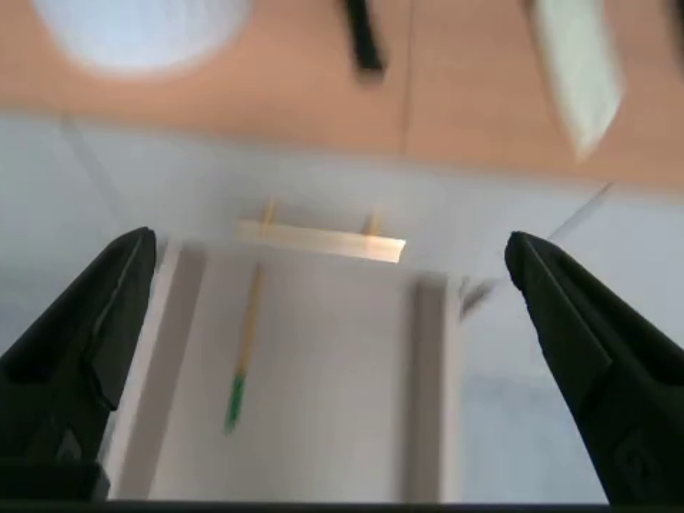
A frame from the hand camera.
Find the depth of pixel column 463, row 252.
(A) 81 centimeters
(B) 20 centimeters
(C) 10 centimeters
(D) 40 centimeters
(D) 40 centimeters

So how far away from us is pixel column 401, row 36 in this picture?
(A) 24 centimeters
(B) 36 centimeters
(B) 36 centimeters

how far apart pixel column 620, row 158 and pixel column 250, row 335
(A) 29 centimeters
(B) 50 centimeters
(B) 50 centimeters

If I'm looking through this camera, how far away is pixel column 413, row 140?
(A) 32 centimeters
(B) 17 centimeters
(A) 32 centimeters

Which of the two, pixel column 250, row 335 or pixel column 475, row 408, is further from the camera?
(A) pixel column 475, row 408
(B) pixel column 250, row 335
(A) pixel column 475, row 408

